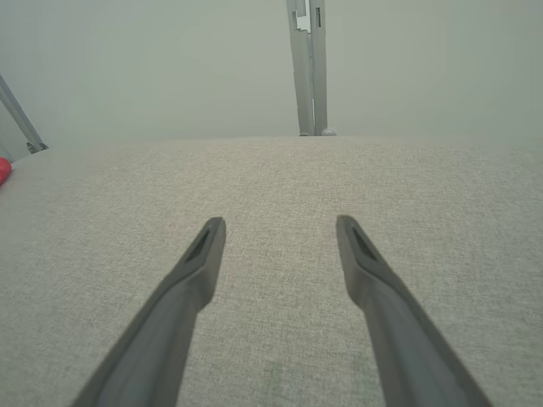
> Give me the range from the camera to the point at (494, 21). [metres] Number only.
0.487
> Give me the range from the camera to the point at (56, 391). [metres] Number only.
0.166
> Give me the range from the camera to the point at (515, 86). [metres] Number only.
0.537
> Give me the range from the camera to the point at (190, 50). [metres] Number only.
0.665
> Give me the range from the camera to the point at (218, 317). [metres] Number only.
0.185
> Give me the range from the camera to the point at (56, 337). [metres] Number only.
0.193
